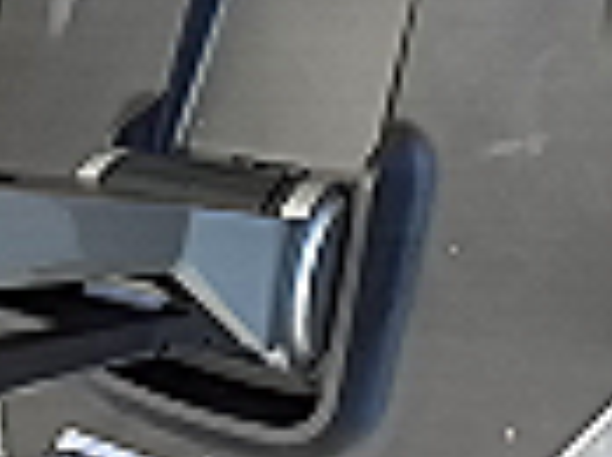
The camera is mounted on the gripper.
Prompt: What's the z-distance of the spot at pixel 608,228 from the camera? (in mm)
Response: Roughly 373 millimetres

Prompt: Looking at this photo, what's the depth of the spot at pixel 256,207? (in mm)
Response: Roughly 365 millimetres

Prompt: Let me know the depth of the spot at pixel 524,326. (in mm)
Response: Roughly 378 millimetres

Prompt: Guess how far the spot at pixel 383,418 is from the lens. (in mm)
Response: Roughly 395 millimetres

Prompt: What distance is there between the spot at pixel 608,228 and the spot at pixel 495,312? (in mm)
Response: Roughly 83 millimetres

